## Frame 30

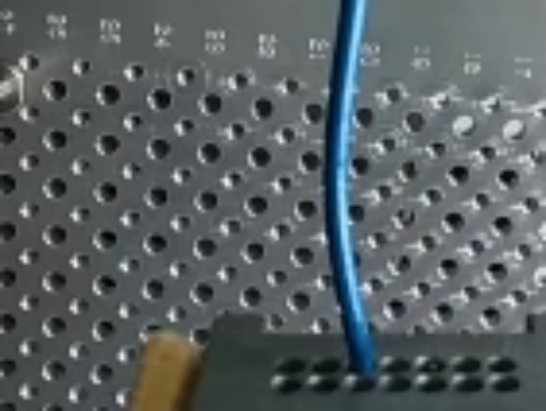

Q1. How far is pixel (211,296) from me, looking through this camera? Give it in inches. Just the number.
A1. 19.2

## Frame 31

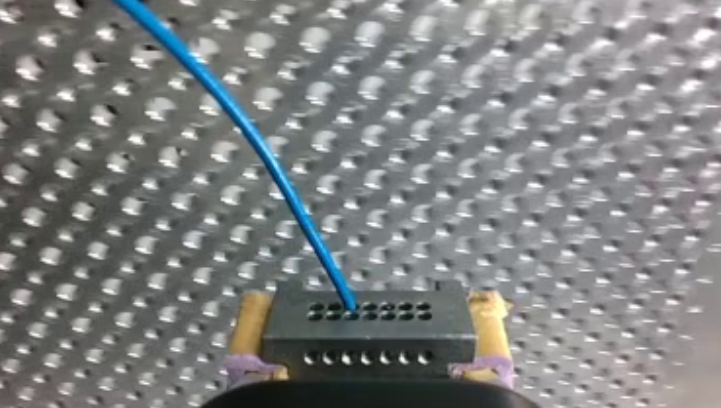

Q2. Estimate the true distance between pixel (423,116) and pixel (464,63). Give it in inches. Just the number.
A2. 1.0

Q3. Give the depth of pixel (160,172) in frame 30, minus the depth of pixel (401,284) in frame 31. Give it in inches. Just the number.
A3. 7.5

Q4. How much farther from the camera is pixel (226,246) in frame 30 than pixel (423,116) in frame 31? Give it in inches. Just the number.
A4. 9.6

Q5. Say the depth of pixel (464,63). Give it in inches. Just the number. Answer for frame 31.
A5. 8.8

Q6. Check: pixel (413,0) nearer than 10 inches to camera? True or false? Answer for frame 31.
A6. true

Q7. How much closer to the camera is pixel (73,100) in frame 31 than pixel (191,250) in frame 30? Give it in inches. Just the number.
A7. 10.3

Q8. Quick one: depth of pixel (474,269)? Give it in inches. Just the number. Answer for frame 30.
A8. 18.6

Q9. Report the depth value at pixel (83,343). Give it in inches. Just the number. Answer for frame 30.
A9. 19.5

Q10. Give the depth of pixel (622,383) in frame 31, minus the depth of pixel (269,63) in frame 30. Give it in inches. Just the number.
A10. -4.8

